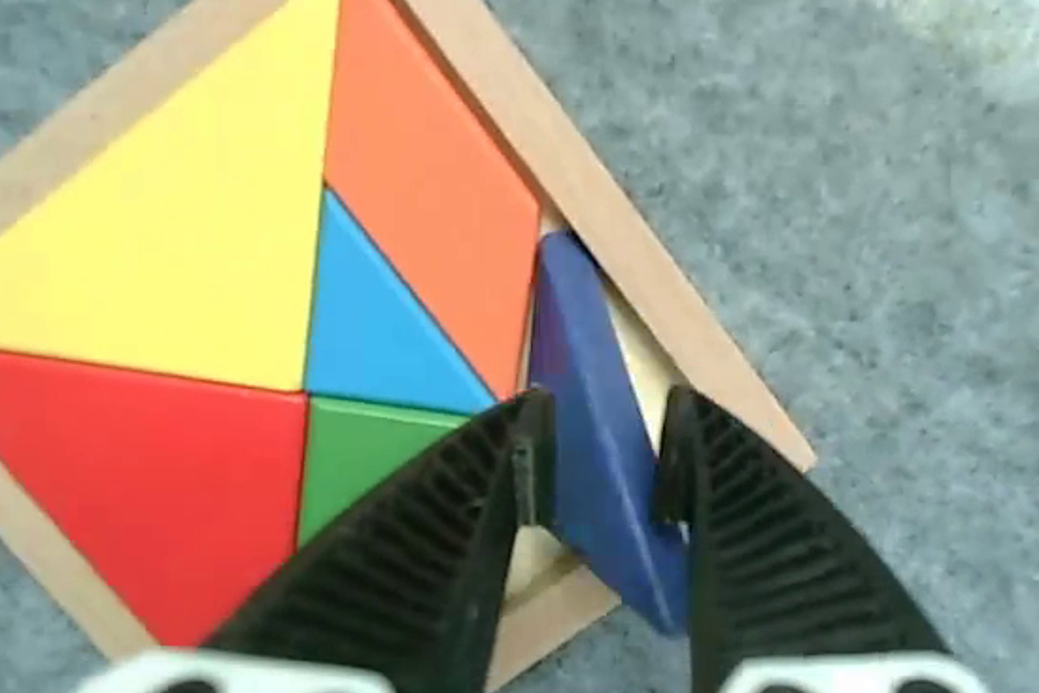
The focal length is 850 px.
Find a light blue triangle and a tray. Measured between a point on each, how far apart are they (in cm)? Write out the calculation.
Light blue triangle: pixel (382, 320), depth ≈ 13.8 cm
Tray: pixel (476, 67), depth ≈ 13.4 cm
Offset in the image plane ≈ 4.3 cm
Depth offset = 13.8 - 13.4 = 0.4 cm
Total distance = √(offset in the image plane² + depth offset²) = √(4.3² + 0.4²) = 4.3 cm
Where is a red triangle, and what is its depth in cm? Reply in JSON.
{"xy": [138, 463], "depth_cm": 14.1}
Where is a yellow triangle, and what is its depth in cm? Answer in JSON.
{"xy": [197, 206], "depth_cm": 13.4}
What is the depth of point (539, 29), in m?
0.141
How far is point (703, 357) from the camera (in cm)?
14.1
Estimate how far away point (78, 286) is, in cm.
13.6
